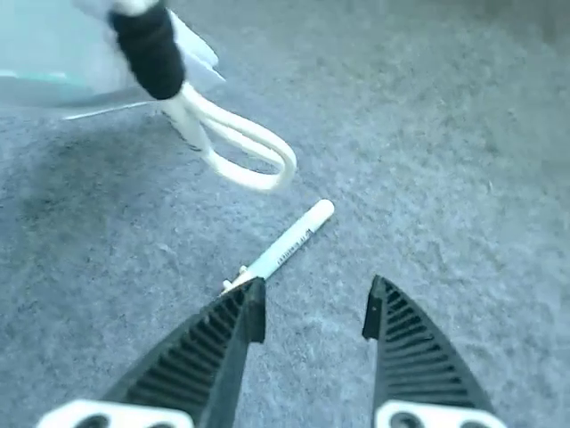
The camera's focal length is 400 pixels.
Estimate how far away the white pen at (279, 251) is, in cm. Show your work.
Real size ≈ 1.2 cm
Opposite edges: (272, 243), (286, 259)
Size in pixels = √((286 − 272)² + (259 − 243)²) = 21 px
Distance = focal length × real size / size in pixels = 400 × 1.2 / 21 = 22.9 cm
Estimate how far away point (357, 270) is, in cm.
22.2
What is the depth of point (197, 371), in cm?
8.9
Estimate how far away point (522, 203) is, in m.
0.225
